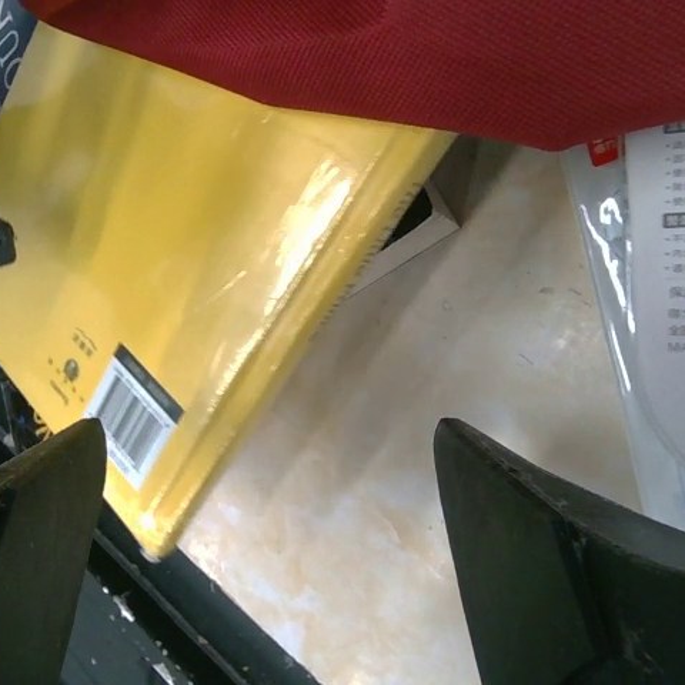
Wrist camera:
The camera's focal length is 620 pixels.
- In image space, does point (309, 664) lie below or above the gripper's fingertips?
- Below.
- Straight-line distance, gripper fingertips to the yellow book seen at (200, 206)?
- Approx. 6.6 cm.
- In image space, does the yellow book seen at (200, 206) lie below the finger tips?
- No.
